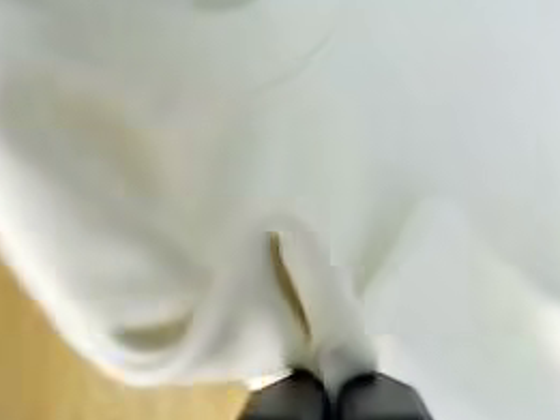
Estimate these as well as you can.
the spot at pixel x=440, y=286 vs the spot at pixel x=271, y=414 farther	the spot at pixel x=440, y=286
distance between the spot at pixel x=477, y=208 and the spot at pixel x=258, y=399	17 cm
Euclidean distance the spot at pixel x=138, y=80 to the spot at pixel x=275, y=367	9 cm
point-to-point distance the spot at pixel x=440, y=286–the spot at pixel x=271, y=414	14 cm
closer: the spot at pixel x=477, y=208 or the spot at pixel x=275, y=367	the spot at pixel x=275, y=367
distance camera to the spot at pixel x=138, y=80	16 cm
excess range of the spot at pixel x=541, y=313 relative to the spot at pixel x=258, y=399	15 cm
